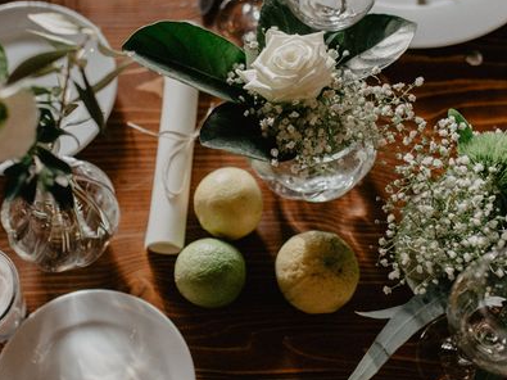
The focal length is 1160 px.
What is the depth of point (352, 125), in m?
0.932
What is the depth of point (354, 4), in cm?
98.4
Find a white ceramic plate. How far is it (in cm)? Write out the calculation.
Location: (32, 44)
Opposite edges: (1, 4), (98, 131)
Size in pixels = √((98 - 1)² + (131 - 4)²) = 160 px
True size ≈ 15.6 cm
Distance = focal length · true size / size in pixels = 1160 · 15.6 / 160 = 113.1 cm
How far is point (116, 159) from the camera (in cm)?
110.8
